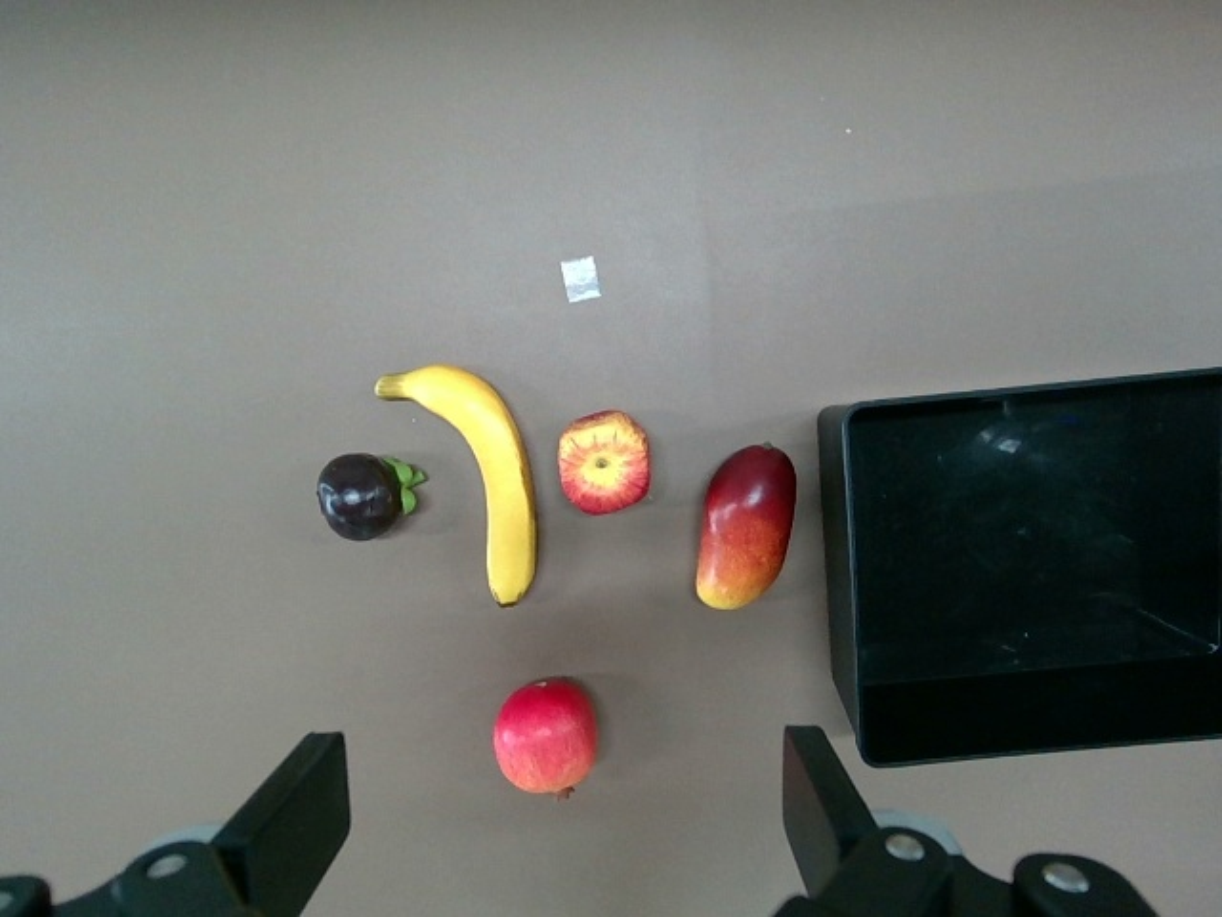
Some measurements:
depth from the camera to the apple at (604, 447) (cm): 49.3
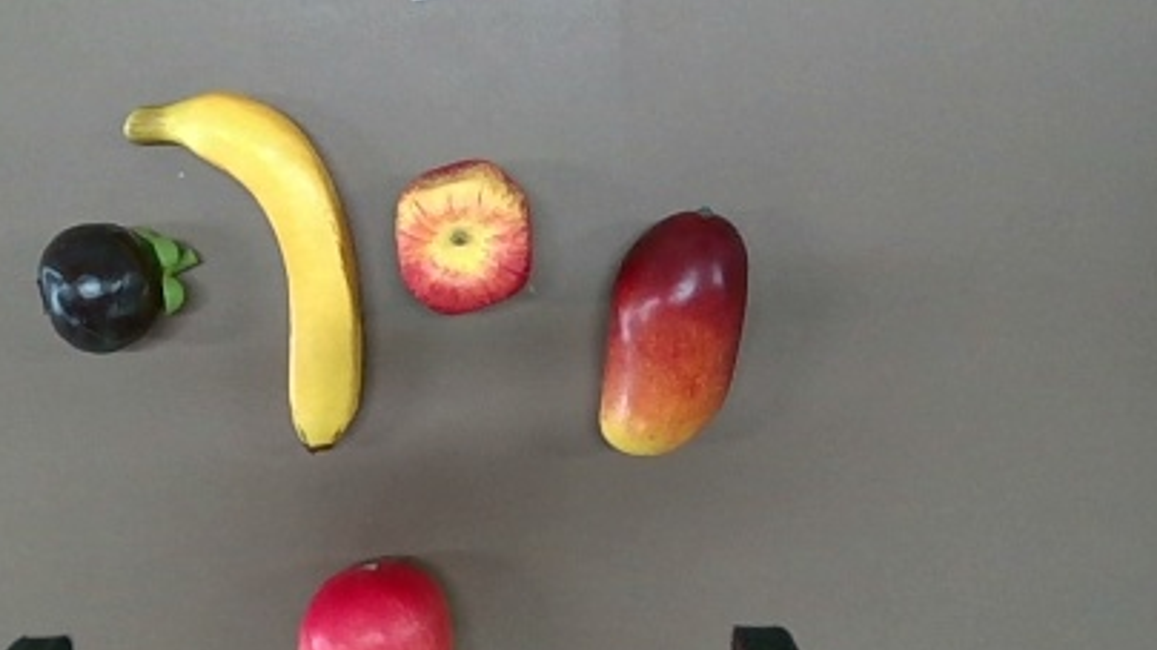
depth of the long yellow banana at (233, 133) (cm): 52.6
